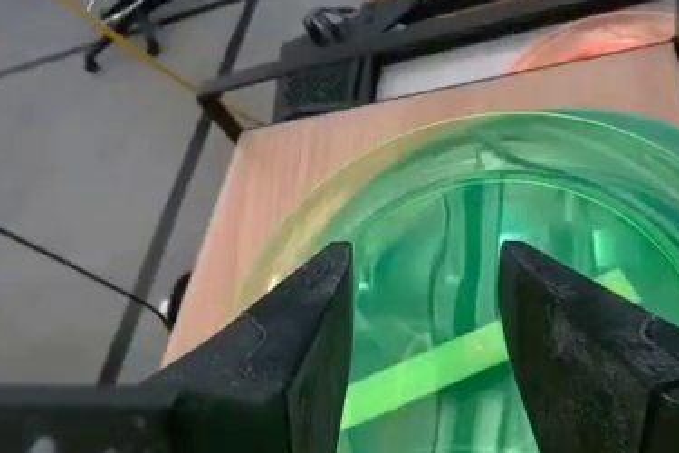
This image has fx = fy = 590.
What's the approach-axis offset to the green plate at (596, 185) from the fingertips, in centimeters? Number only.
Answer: 7.0
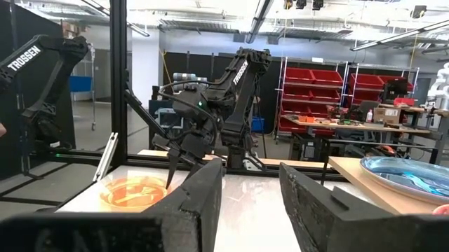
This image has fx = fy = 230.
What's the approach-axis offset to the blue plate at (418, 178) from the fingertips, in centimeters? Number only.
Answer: 19.7
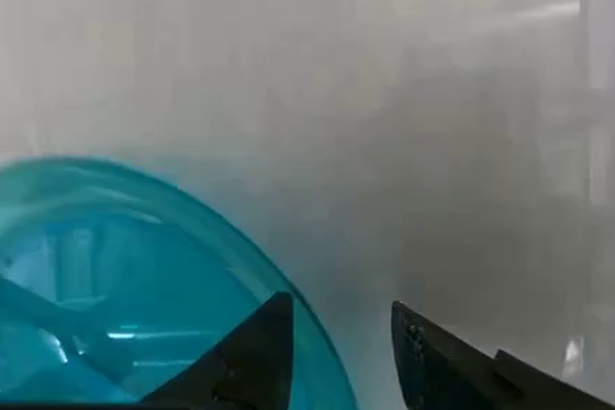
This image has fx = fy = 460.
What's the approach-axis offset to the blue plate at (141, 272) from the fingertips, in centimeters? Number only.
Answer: 2.6
